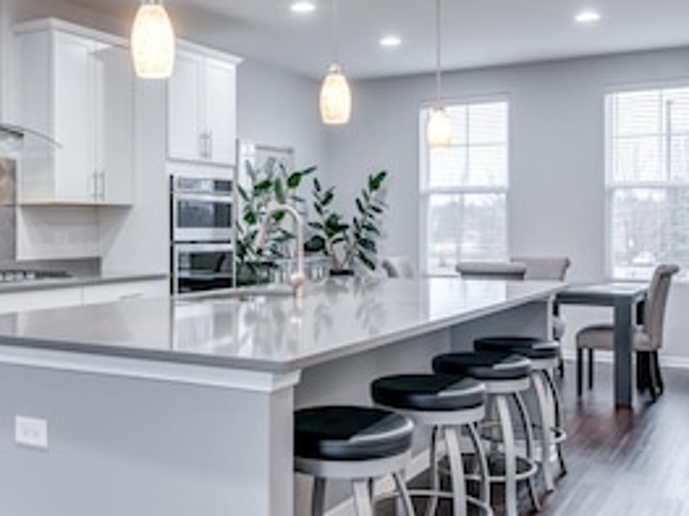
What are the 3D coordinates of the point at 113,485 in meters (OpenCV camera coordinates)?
(-0.60, 0.59, 2.26)

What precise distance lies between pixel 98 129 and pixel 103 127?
49 millimetres

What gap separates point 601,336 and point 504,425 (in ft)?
10.4

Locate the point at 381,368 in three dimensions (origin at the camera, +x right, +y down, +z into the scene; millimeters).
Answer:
(142, 468, 3857)

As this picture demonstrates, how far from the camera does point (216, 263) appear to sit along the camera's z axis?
6070mm

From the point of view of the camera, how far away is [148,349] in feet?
6.91

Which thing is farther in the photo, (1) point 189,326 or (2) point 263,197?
(2) point 263,197

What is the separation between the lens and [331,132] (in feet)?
29.9

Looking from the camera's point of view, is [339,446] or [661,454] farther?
[661,454]

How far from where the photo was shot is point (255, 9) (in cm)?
597

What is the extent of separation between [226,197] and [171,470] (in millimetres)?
4139

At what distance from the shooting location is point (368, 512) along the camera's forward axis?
2333mm

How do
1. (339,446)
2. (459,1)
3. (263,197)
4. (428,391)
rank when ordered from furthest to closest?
(263,197) > (459,1) > (428,391) > (339,446)

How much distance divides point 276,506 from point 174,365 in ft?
1.35

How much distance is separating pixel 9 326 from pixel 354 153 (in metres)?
6.78

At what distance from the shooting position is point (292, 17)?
6.23m

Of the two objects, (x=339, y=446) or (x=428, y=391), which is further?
(x=428, y=391)

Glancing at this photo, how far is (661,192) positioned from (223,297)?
5307mm

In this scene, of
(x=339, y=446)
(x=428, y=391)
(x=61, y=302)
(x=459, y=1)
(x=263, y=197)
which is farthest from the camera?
(x=263, y=197)

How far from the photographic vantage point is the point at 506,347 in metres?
4.32

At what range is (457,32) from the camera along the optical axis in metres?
6.91

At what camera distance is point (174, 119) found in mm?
5681

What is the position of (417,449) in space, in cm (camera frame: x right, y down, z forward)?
(34, 93, 444)
